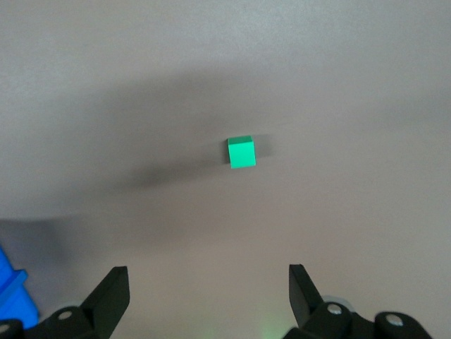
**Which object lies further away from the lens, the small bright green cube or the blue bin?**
The blue bin.

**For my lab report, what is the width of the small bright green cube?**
3.6 cm.

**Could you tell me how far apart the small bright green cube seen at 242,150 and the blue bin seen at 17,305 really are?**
50.0 cm.

